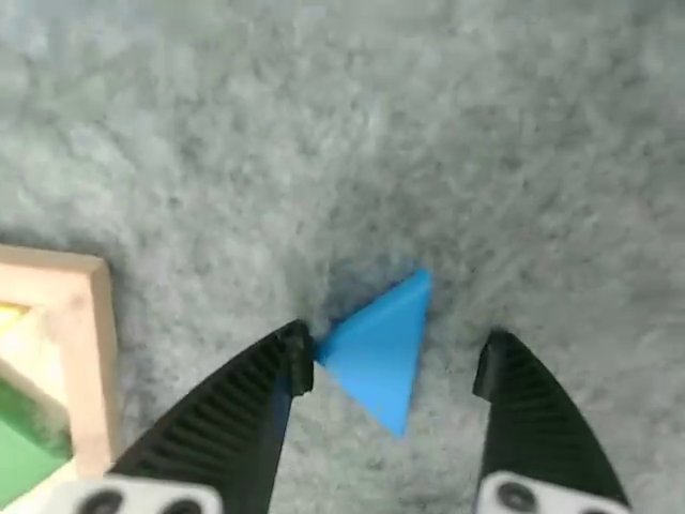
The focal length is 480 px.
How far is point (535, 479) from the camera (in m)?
0.077
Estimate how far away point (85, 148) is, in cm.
10.1
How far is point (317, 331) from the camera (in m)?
0.119
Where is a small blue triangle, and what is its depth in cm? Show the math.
Pixel: (377, 349)
Endpoints: (327, 335), (419, 353)
Apparent size = sqrt((419 - 327)**2 + (353 - 335)**2) = 94 px
True size ~ 2.2 cm
Depth = focal length * true size / apparent size = 480 * 2.2 / 94 = 11.2 cm
